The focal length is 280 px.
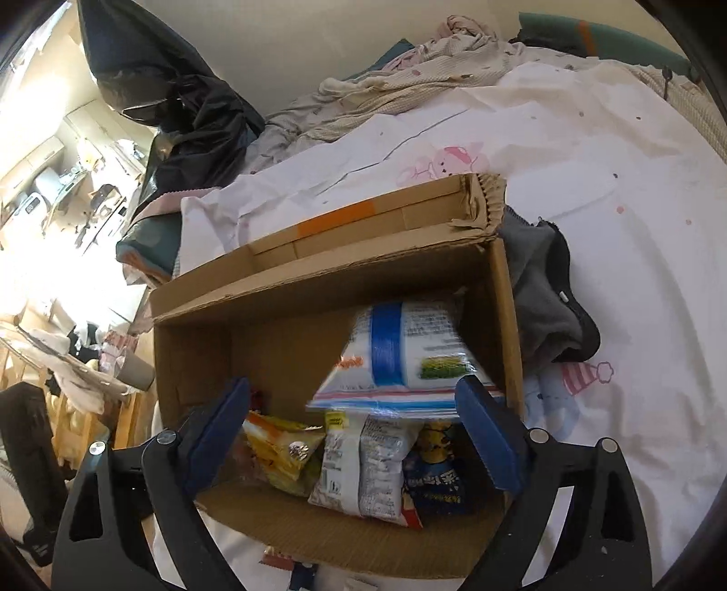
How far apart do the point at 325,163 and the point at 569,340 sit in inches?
23.83

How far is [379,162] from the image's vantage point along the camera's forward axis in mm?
493

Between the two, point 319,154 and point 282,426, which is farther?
point 319,154

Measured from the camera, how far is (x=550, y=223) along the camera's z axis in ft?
0.645

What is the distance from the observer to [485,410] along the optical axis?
3.31 inches

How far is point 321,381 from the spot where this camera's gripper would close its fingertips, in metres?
0.123

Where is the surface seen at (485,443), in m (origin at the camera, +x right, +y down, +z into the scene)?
(0.046, 0.048, 0.080)

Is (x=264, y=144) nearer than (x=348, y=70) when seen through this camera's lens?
Yes

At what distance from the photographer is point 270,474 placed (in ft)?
0.688

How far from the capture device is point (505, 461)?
65 millimetres

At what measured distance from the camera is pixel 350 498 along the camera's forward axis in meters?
0.159

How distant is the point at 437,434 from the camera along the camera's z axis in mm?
167

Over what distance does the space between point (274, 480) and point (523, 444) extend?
0.735 ft

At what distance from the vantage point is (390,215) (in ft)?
0.954

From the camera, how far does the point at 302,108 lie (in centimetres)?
96.7

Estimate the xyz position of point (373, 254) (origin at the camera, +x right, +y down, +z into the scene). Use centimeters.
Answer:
(1.0, -2.3, 13.3)

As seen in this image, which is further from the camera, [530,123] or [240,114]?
[240,114]

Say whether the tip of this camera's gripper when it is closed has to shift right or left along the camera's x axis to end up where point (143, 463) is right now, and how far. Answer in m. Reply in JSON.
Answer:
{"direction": "left", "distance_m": 0.060}

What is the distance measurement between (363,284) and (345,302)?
0.051 metres

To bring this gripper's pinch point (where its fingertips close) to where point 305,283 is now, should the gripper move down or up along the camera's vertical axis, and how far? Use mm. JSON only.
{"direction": "up", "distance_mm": 47}

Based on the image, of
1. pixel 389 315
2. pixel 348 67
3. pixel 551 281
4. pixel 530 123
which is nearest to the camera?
pixel 389 315

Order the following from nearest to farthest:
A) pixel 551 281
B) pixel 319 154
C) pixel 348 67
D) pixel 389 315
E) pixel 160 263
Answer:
1. pixel 389 315
2. pixel 551 281
3. pixel 160 263
4. pixel 319 154
5. pixel 348 67

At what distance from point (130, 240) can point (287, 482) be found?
523mm

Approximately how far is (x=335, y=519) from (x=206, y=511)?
118mm

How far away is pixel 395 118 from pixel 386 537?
757 millimetres

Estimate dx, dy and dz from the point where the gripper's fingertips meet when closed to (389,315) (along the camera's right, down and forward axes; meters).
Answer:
(0.020, -0.029, 0.032)

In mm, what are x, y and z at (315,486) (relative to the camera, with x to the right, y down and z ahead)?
(-29, 147, 189)
